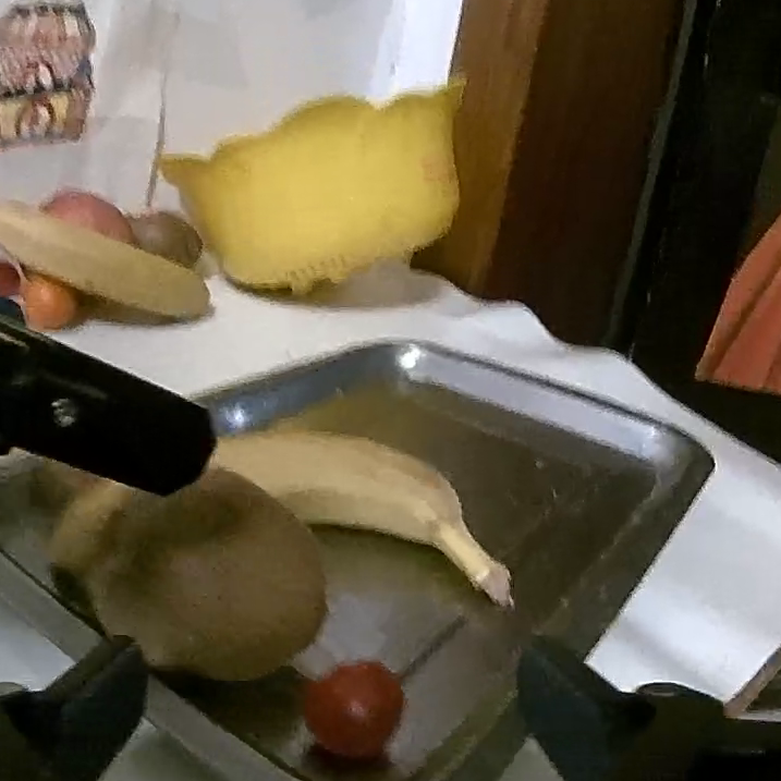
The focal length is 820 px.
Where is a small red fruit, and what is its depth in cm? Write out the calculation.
Pixel: (354, 709)
Opposite edges: (302, 715), (402, 715)
Size in the image = 402 - 302 = 100 px
True size ≈ 2.5 cm
Depth = focal length · true size / size in the image = 820 · 2.5 / 100 = 20.5 cm
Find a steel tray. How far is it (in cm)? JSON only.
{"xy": [605, 467], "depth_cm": 37.3}
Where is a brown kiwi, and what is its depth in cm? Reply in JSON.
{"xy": [212, 582], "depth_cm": 19.8}
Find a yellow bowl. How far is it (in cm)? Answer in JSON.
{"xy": [333, 207], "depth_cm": 46.2}
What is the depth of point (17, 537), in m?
0.261
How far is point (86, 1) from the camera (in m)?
0.469
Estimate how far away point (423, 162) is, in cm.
47.2
